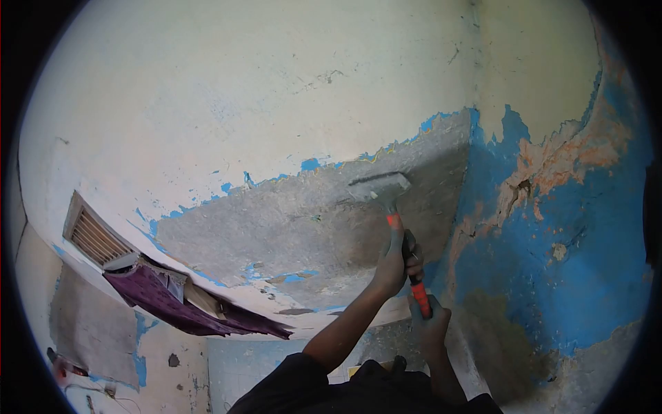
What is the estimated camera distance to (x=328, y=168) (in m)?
0.324

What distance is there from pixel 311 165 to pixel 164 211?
1.073 ft

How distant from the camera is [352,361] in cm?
159.0

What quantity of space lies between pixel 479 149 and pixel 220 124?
0.398m

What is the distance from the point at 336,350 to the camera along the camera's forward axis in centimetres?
35.3

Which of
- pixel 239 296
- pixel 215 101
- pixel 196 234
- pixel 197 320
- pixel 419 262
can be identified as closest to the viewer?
pixel 215 101

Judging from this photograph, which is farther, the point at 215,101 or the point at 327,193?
the point at 327,193

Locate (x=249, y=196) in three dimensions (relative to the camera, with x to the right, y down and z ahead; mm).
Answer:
(-149, -31, 345)

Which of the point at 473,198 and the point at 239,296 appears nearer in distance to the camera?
the point at 473,198

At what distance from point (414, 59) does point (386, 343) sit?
6.486 feet

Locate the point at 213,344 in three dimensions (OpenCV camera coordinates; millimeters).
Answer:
(-1480, 1564, 1900)

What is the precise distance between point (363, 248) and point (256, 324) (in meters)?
0.850

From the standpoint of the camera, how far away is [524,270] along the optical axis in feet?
0.700

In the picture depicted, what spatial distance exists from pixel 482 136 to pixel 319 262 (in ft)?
1.569

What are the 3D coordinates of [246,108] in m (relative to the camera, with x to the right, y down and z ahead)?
(-0.113, -0.135, 0.228)

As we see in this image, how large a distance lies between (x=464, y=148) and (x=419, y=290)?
26.9 centimetres

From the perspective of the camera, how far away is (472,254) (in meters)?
0.405

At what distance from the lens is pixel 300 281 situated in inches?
25.51

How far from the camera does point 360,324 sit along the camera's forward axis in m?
0.353

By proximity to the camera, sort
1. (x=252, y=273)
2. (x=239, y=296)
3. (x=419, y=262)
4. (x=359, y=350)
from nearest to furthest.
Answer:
(x=419, y=262), (x=252, y=273), (x=239, y=296), (x=359, y=350)

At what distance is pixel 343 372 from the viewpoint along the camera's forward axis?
1.509 m

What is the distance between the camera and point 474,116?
0.256 metres

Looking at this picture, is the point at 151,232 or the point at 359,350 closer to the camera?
the point at 151,232
